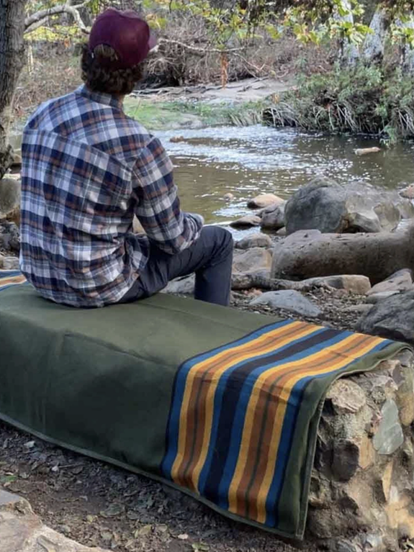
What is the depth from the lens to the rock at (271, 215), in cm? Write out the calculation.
Edges: (273, 205), (273, 230)
Real size parallel to the image plane ≈ 29.7 cm
Size in pixels = 230 - 205 = 25 px
Focal length ≈ 800 px
Distance from the camera = focal length * real size / size in pixels = 800 * 29.7 / 25 = 950.4 cm
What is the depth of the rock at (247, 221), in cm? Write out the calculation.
Edges: (229, 224), (261, 220)
Real size parallel to the image plane ≈ 37.0 cm
Size in pixels = sqrt((261 - 229)^2 + (224 - 220)^2) = 32 px
Distance from the camera = focal length * real size / size in pixels = 800 * 37.0 / 32 = 925.0 cm
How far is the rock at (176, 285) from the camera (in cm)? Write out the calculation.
Edges: (162, 289), (193, 289)
Real size parallel to the image plane ≈ 20.3 cm
Size in pixels = 193 - 162 = 31 px
Distance from the camera = focal length * real size / size in pixels = 800 * 20.3 / 31 = 523.9 cm
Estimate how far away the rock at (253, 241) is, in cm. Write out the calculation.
Edges: (234, 244), (272, 241)
Real size parallel to the image plane ≈ 38.4 cm
Size in pixels = sqrt((272 - 234)^2 + (244 - 241)^2) = 38 px
Distance from the camera = focal length * real size / size in pixels = 800 * 38.4 / 38 = 808.4 cm
